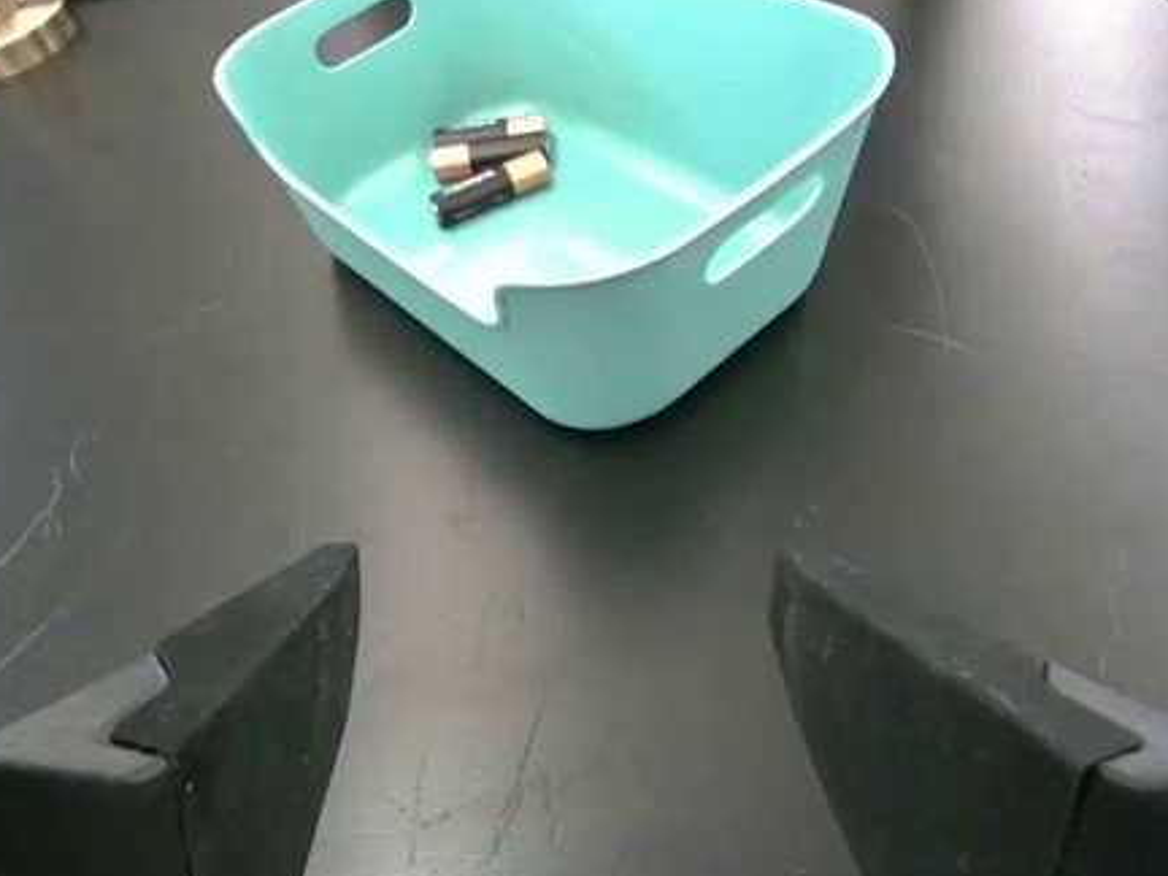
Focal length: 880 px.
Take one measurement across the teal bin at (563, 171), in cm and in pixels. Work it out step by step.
Actual span ~ 23.7 cm
Edges: (240, 38), (820, 260)
Apparent span = sqrt((820 - 240)**2 + (260 - 38)**2) = 621 px
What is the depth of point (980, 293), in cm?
32.5
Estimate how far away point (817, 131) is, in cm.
31.9
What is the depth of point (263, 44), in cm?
34.9
